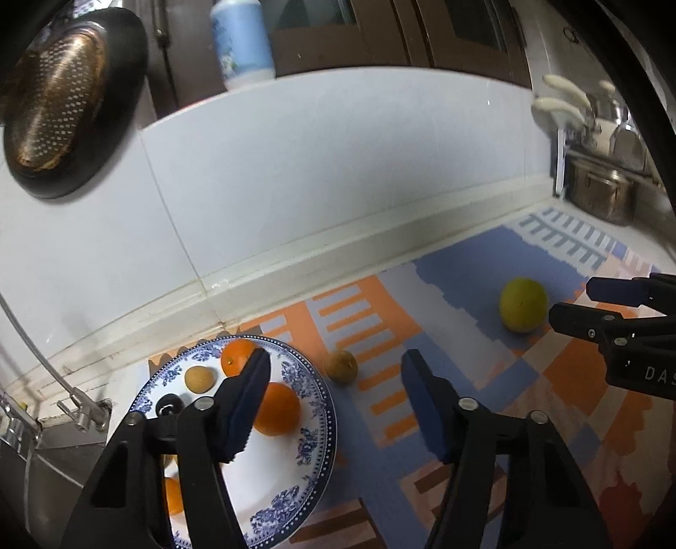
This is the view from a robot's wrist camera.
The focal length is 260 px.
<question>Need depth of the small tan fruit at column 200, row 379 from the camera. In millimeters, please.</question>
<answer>206</answer>
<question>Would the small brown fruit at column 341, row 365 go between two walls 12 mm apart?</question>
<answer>no</answer>
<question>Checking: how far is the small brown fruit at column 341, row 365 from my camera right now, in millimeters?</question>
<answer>194</answer>
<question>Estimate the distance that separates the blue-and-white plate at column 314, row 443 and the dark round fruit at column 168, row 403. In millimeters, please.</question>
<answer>136</answer>
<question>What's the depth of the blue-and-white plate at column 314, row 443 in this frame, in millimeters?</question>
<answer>152</answer>
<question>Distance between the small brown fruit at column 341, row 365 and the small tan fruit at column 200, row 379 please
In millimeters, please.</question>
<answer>132</answer>
